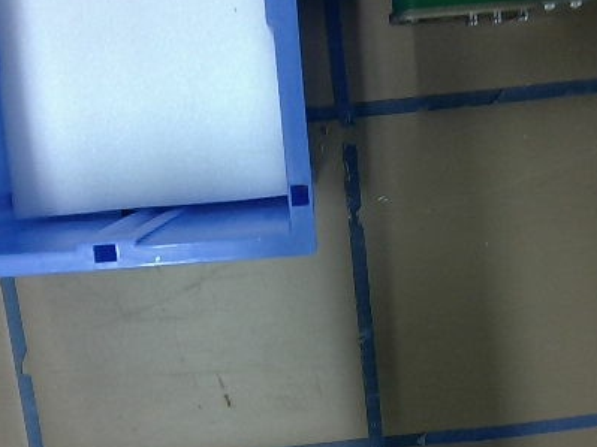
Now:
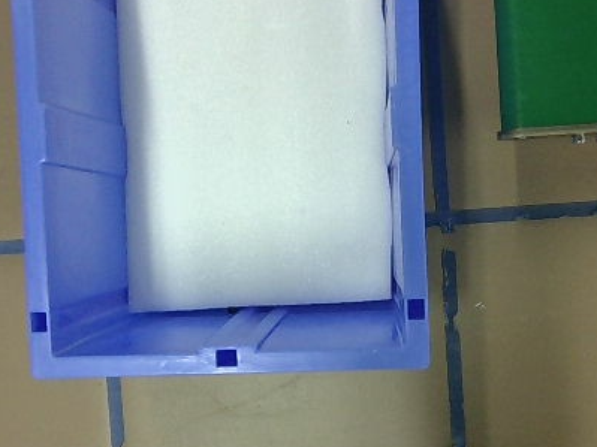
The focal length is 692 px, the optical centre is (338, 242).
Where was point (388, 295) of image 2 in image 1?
[284, 190]
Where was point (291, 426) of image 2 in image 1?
[197, 328]
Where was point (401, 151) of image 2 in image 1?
[277, 31]
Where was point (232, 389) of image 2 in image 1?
[134, 294]
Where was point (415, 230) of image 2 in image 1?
[295, 114]
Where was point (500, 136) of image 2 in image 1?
[392, 20]
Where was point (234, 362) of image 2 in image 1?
[113, 257]
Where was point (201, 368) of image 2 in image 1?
[79, 265]
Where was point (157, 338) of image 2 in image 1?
[43, 241]
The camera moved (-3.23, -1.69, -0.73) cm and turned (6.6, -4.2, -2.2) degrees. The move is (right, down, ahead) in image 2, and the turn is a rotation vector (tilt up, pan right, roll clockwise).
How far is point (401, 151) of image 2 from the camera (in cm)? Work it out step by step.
Match in image 1: (277, 31)
Lens distortion: small
Without the rotation = (277, 31) rotated by (-6.6, 4.2, 2.2) degrees = (335, 115)
Parallax in x = 335 - 401 = -66 px
Pixels from centre = 335 - 338 = -3 px
Depth = (focal length * move right - pixels from centre * move ahead) / parallax = (692 * (-3.23) - (-3) * (-0.73)) / (-66) = (-2235.16 - 2.19) / (-66) = -2237.35 / (-66) = 33.9 cm
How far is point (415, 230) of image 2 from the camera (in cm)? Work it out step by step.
Match in image 1: (295, 114)
Lens distortion: small
Without the rotation = (295, 114) rotated by (-6.6, 4.2, 2.2) degrees = (349, 195)
Parallax in x = 349 - 415 = -66 px
Pixels from centre = 349 - 338 = 11 px
Depth = (focal length * move right - pixels from centre * move ahead) / parallax = (692 * (-3.23) - 11 * (-0.73)) / (-66) = (-2235.16 - (-8.03)) / (-66) = -2227.13 / (-66) = 33.7 cm
